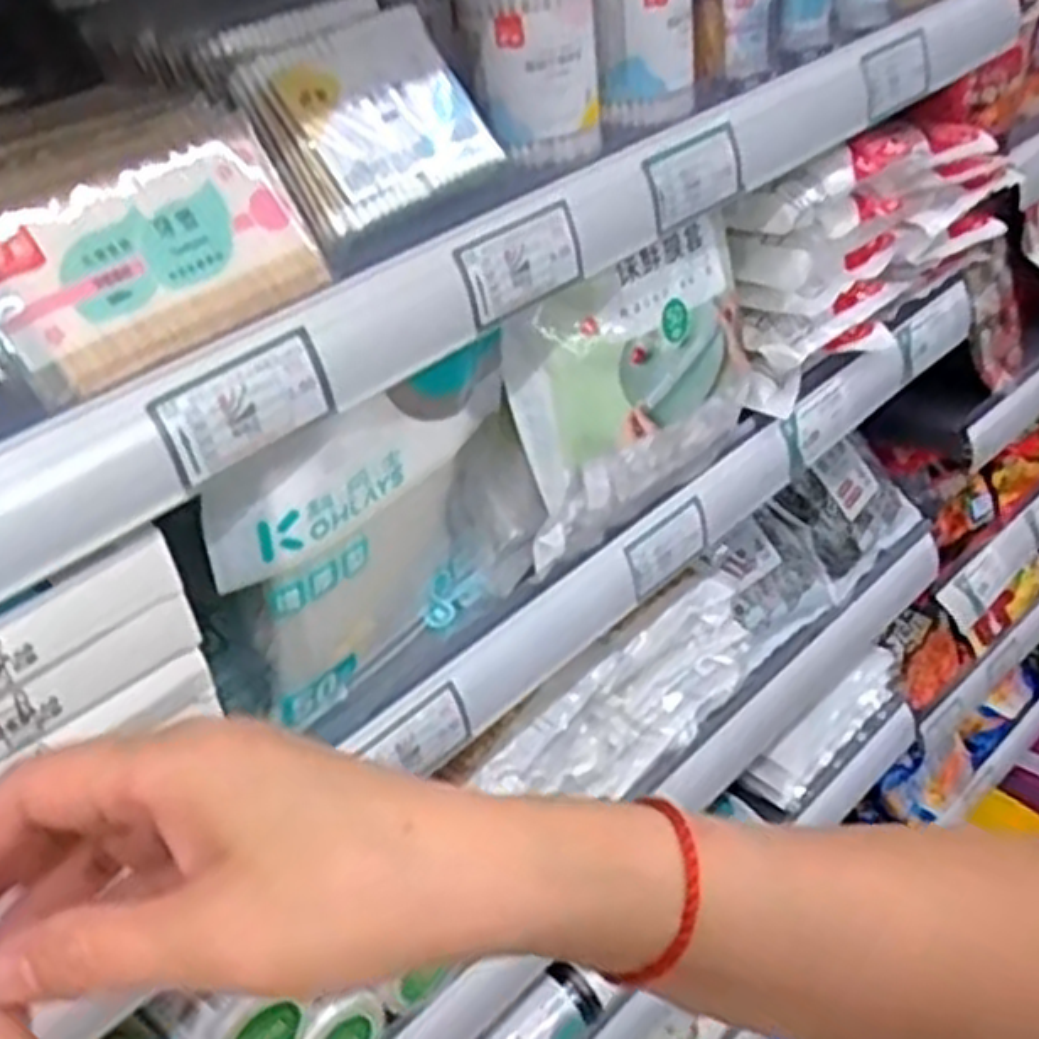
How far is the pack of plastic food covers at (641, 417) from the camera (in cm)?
60.5
